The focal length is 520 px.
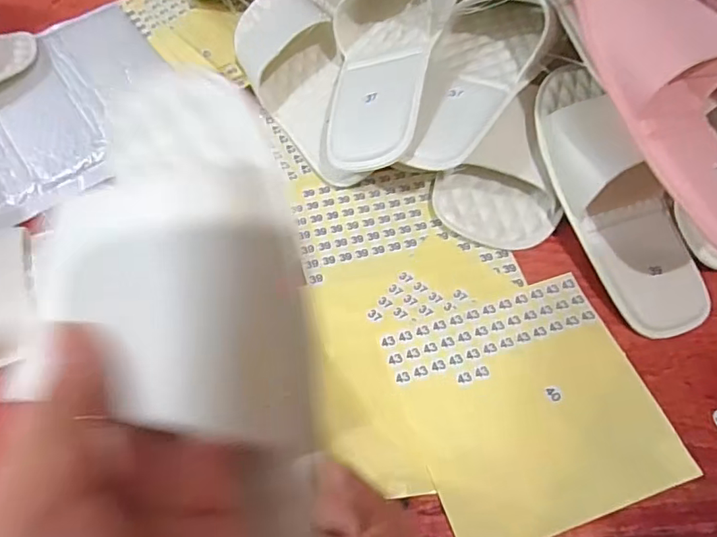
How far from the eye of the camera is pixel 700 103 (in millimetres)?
398

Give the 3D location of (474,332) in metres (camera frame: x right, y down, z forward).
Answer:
(0.087, 0.048, 0.402)

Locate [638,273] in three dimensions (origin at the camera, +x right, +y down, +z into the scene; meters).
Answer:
(0.212, 0.003, 0.412)

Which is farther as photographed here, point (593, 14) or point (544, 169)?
point (544, 169)

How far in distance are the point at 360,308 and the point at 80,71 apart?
0.351 meters

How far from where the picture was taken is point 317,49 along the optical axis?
48.7 cm

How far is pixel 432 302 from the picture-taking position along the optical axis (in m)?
0.411

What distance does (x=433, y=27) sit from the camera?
1.342 ft

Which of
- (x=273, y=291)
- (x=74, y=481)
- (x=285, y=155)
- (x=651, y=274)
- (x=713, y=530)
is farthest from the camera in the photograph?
(x=285, y=155)

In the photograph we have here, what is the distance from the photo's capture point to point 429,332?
0.399 m

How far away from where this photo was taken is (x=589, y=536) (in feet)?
1.121

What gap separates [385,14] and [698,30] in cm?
23.6

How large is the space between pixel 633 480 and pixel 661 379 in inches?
3.19

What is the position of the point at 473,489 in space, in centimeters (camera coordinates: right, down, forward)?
(7.3, 14.1, 34.7)

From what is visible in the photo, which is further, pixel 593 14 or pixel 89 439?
pixel 593 14

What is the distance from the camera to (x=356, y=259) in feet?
1.400

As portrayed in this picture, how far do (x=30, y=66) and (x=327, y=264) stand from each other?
34.2 cm

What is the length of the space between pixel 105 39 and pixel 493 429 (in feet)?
1.653

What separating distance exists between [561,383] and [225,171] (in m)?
0.320

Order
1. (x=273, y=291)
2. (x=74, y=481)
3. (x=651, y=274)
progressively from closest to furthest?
(x=74, y=481), (x=273, y=291), (x=651, y=274)

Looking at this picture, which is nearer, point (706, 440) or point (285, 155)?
point (706, 440)

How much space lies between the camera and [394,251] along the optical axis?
1.418ft

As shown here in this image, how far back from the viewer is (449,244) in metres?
0.439
